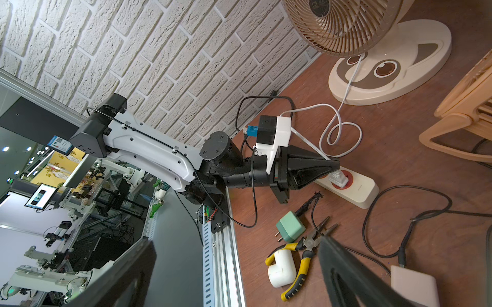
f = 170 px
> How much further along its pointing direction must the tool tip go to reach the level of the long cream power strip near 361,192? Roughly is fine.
17 centimetres more.
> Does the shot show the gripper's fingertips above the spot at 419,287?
Yes.
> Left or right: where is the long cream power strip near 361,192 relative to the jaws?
Right.
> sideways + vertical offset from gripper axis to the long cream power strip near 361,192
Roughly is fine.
It's 20 centimetres to the right and 10 centimetres down in the gripper's frame.
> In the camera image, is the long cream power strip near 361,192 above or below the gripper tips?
The long cream power strip near 361,192 appears above the gripper tips in the camera image.
